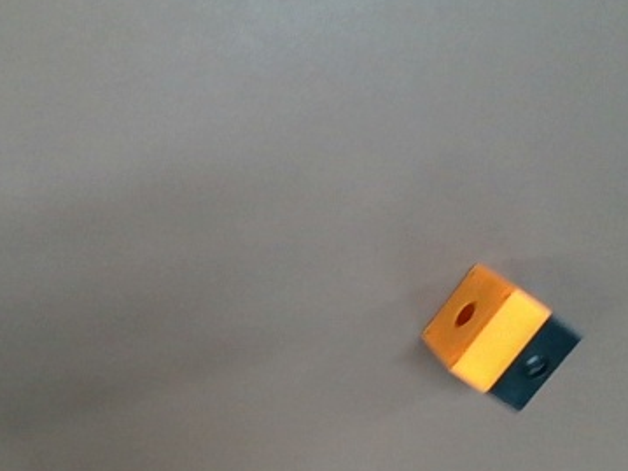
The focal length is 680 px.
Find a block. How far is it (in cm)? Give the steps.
Position in the image: (495, 337)
Edge pixels: (448, 300), (548, 377)
Size in pixels = √((548 − 448)² + (377 − 300)²) = 126 px
Physical size ≈ 9.1 cm
Distance from the camera = focal length × physical size / size in pixels = 680 × 9.1 / 126 = 49.1 cm
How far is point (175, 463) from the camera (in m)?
0.567
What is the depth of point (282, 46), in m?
0.463
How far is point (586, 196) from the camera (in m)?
0.511
